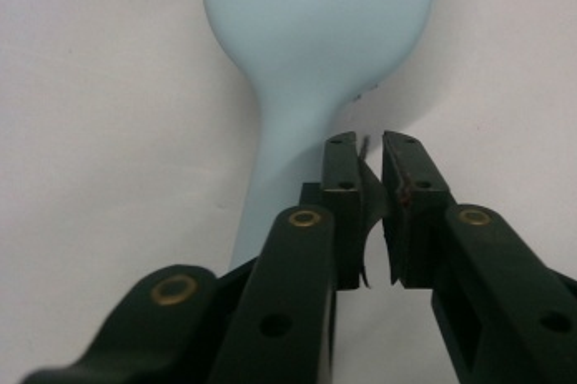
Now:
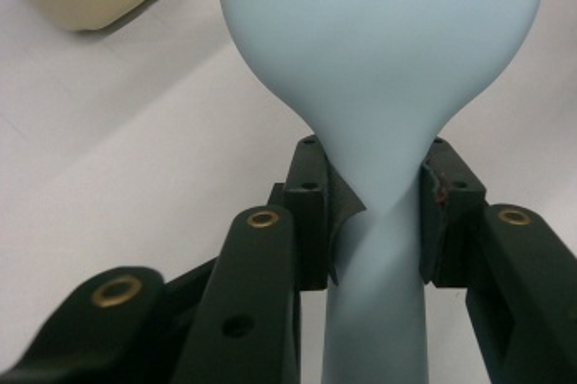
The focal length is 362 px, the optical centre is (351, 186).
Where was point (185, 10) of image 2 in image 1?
out of view
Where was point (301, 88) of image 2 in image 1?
moved
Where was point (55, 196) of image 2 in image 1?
[169, 30]
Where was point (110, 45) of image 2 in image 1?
out of view
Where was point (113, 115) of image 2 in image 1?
out of view
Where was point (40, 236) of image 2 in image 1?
[153, 73]
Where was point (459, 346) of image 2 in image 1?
out of view
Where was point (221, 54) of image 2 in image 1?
out of view
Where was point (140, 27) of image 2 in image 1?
out of view
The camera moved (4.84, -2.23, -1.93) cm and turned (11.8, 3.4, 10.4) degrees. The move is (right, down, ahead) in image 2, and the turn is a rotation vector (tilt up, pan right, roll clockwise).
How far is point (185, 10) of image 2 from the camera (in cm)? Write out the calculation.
In image 1: out of view, so can't triangulate
Depth ≈ 20.1 cm
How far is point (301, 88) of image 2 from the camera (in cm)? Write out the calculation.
In image 1: it moved, so can't triangulate
Depth ≈ 7.6 cm
